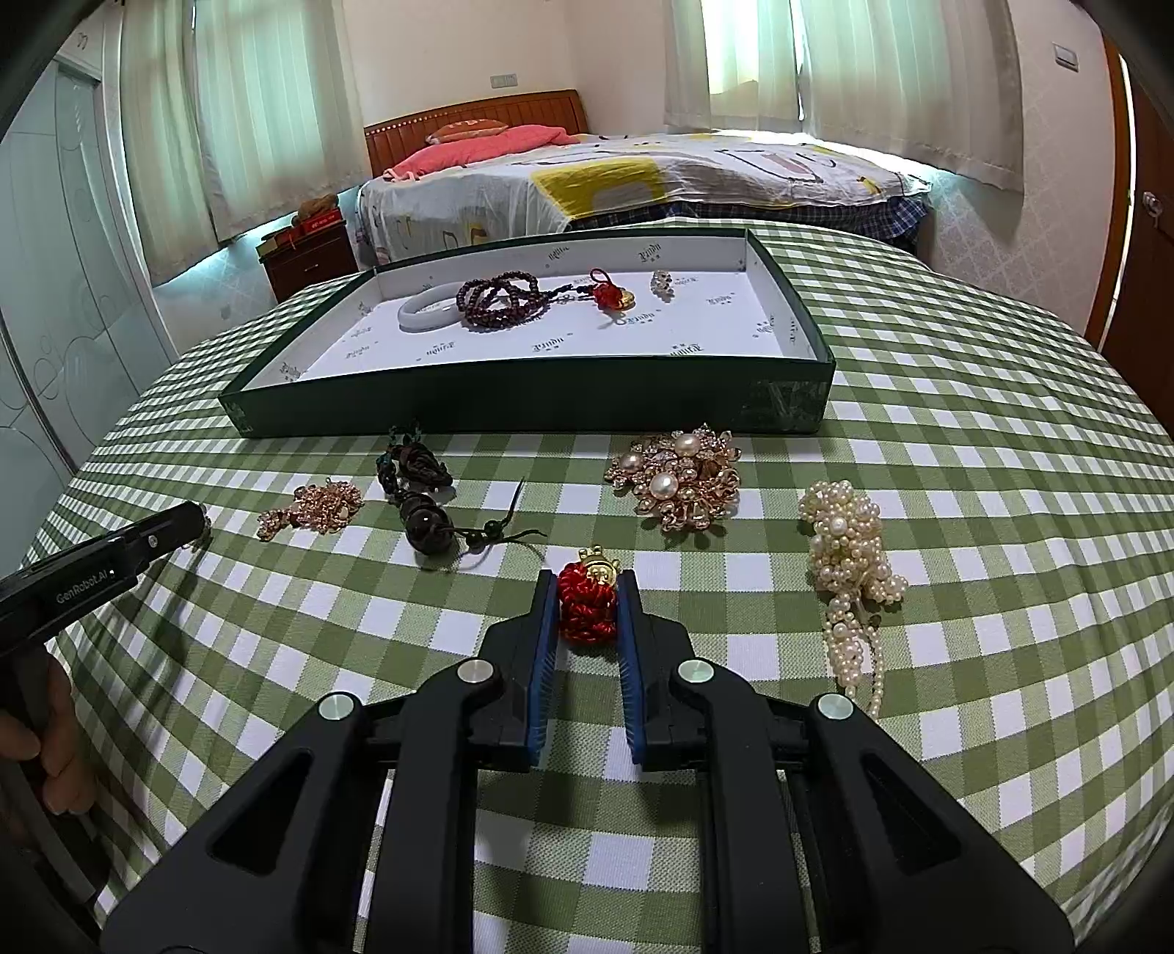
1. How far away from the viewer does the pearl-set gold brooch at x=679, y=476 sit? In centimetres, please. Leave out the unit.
14.9
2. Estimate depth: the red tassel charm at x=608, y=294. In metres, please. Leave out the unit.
0.274
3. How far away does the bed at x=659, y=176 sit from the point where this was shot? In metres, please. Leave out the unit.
0.600
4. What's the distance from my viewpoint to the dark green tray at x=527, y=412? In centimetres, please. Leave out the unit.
18.7
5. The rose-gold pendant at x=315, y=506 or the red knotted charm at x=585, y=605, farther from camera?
rose-gold pendant
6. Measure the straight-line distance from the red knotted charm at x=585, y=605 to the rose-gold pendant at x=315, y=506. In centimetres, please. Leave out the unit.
12.9
